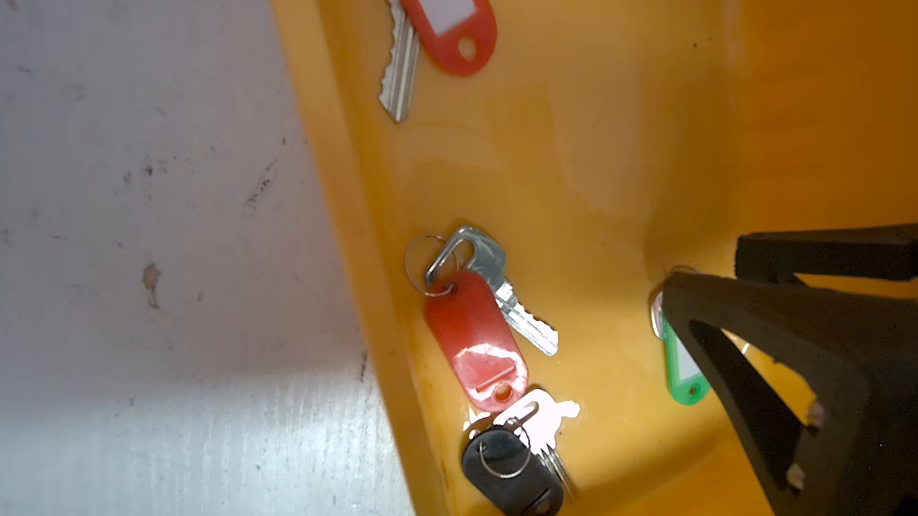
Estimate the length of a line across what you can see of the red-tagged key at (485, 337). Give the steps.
Real size ≈ 2.1 cm
Opposite edges: (448, 358), (508, 325)
Apparent size = √((508 − 448)² + (358 − 325)²) = 68 px
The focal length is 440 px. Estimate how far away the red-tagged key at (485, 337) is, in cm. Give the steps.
Depth = focal length × real size ÷ apparent size = 440 × 2.1 ÷ 68 = 13.6 cm
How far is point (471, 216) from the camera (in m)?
0.137
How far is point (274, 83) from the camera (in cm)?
11.3
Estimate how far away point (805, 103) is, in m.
0.153
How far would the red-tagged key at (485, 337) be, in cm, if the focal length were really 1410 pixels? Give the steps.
Depth = focal length × real size ÷ apparent size = 1410 × 2.1 ÷ 68 = 43.5 cm
